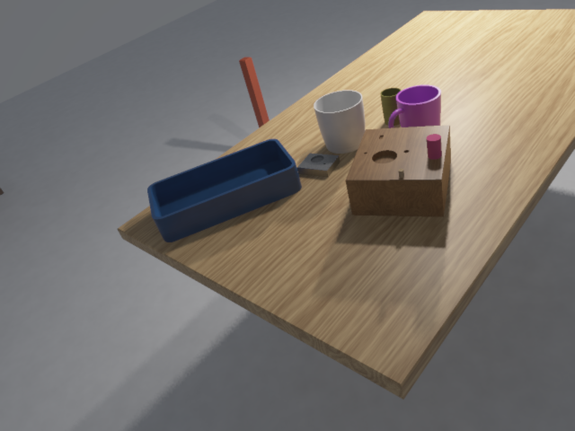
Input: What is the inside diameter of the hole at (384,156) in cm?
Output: about 4 centimetres
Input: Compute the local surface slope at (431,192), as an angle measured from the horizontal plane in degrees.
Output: about 90 deg
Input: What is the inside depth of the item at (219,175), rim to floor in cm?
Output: about 5 centimetres
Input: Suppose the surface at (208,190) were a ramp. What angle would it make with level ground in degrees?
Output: about 2 deg
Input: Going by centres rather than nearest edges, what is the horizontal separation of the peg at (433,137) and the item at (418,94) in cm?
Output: about 22 centimetres
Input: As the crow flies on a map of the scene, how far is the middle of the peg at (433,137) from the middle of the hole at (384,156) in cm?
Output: about 8 centimetres
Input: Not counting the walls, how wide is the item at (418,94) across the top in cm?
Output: about 8 centimetres
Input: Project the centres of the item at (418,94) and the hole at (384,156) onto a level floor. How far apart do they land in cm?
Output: about 22 centimetres
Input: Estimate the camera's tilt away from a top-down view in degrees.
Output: about 54 deg
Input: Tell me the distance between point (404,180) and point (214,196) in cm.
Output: about 40 centimetres
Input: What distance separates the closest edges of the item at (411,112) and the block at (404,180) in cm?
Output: about 5 centimetres
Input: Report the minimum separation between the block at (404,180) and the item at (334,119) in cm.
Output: about 5 centimetres
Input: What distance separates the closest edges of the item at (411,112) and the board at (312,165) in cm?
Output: about 11 centimetres
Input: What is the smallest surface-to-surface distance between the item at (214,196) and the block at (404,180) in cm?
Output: about 12 centimetres
